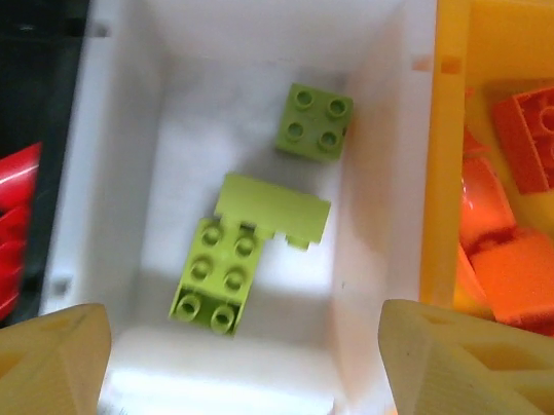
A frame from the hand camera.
If a cloth is pulled across the picture starting from the right edge, which gets covered first: the orange lego located at column 529, row 119 or the lime green lego located at column 315, row 121?
The orange lego.

From the camera's view, the space between the orange lego located at column 529, row 119 and the lime green lego located at column 315, row 121 lies on which side of the orange lego located at column 529, row 119, left or right?
Left.

